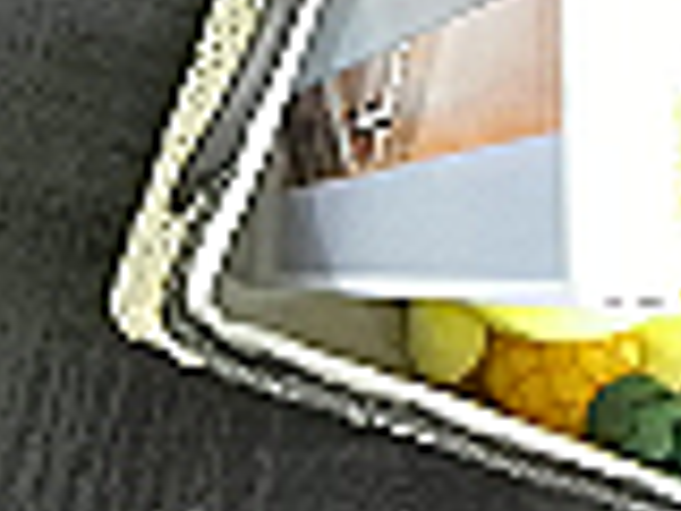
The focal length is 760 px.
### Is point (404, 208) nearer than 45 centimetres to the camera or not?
Yep.

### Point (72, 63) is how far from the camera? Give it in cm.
44.8

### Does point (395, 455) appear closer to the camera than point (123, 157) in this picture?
Nope.

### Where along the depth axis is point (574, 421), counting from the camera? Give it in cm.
45.1

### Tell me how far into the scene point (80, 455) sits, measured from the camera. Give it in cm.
45.1

